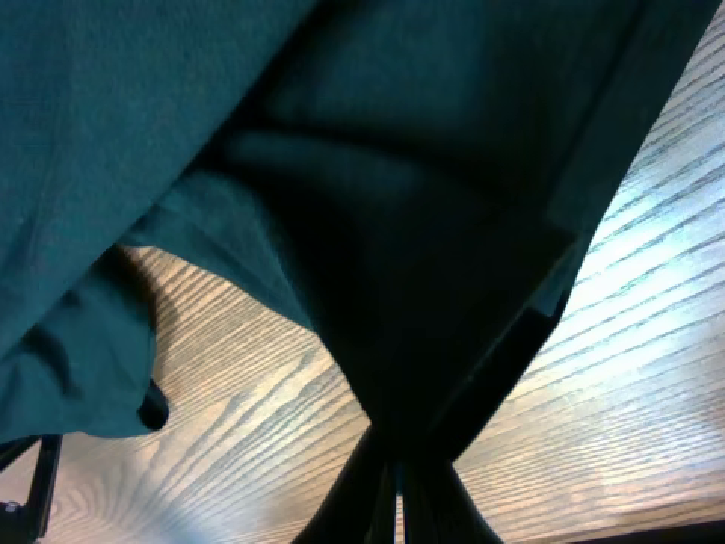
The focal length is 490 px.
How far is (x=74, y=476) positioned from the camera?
1.507ft

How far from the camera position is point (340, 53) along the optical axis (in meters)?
0.159

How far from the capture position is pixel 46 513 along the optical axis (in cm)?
32.4

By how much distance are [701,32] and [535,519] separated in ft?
0.891

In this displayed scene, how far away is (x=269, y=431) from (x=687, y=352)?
0.238m

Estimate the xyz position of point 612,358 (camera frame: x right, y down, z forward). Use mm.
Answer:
(106, 37, 200)

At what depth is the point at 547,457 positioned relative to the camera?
0.827 feet

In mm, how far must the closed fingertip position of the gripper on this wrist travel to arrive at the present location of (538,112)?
113

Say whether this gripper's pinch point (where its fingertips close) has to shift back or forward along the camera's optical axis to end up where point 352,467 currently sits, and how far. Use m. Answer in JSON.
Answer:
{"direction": "back", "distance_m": 0.022}

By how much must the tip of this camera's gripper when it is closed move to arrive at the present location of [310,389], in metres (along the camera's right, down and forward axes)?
(-0.035, 0.030, 0.180)

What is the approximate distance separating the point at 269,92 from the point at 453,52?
2.59 inches

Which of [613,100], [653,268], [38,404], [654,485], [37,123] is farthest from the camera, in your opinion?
[38,404]

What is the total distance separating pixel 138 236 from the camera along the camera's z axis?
22.6 cm

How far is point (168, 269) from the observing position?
0.248m

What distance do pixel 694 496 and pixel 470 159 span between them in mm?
214

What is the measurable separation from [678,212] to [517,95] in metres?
0.067

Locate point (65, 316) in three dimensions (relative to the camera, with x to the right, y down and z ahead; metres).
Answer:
(-0.154, 0.023, 0.266)

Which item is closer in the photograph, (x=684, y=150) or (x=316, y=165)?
(x=684, y=150)

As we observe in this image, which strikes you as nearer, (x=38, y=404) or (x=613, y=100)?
(x=613, y=100)

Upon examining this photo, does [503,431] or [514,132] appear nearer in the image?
[514,132]

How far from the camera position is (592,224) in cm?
16.3

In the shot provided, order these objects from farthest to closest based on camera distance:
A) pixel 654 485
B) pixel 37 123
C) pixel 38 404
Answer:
pixel 38 404
pixel 654 485
pixel 37 123

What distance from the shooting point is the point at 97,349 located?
0.915 ft

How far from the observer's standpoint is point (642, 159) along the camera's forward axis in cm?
15.0

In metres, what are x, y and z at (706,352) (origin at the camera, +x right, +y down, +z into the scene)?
(0.137, 0.032, 0.185)

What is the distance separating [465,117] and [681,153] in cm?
6.8

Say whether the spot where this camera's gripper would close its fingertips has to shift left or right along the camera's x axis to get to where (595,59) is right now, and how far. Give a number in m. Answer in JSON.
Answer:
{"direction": "right", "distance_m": 0.061}
